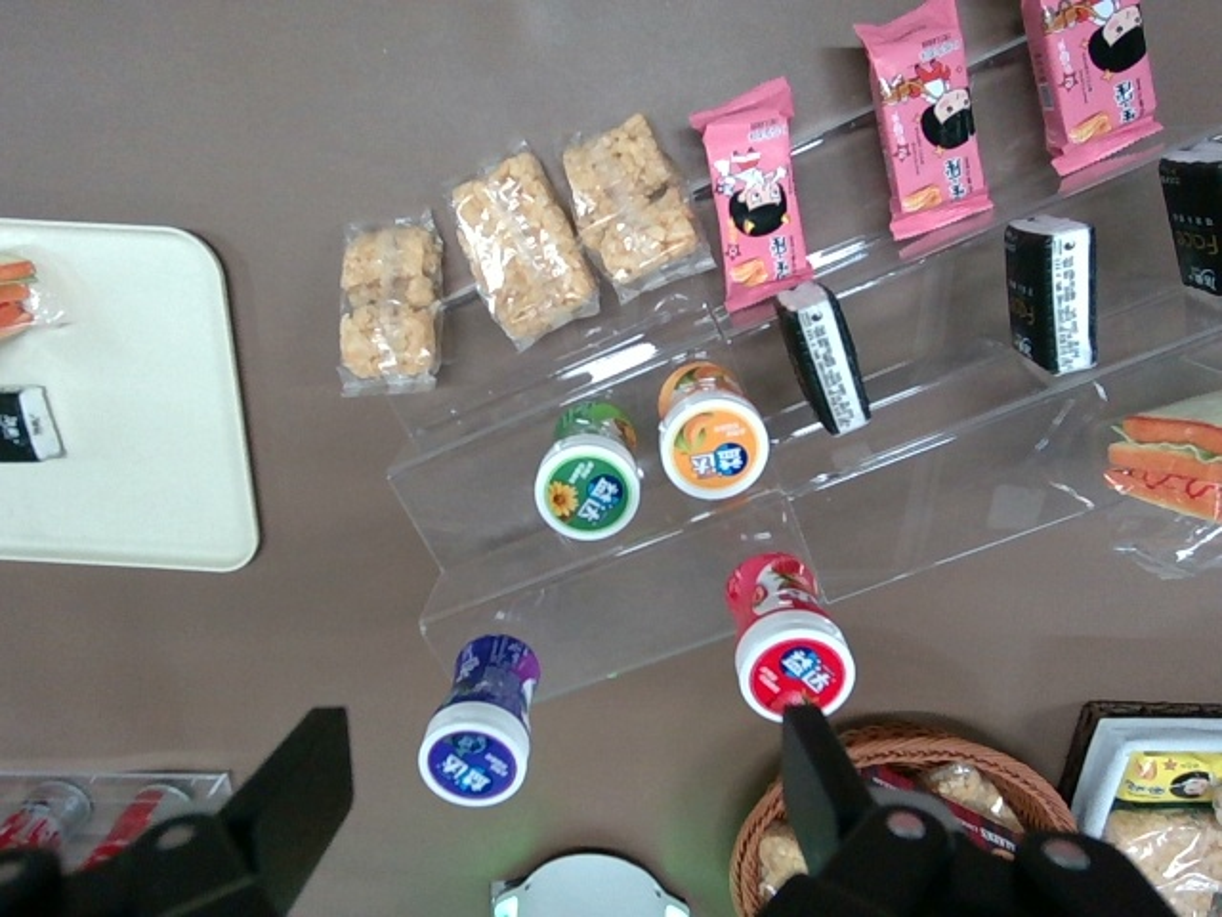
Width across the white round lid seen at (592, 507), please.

5 centimetres.

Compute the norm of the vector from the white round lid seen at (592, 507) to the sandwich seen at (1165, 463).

29 centimetres.

